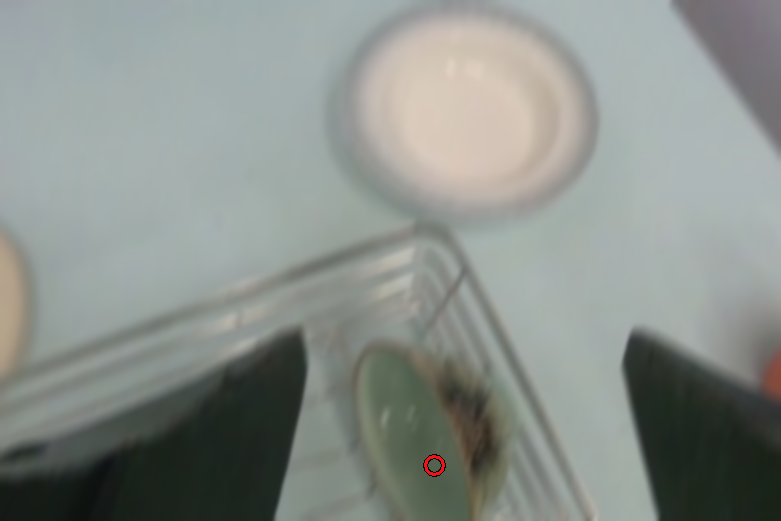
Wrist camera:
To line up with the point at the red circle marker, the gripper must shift left.
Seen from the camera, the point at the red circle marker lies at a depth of 31.2 cm.
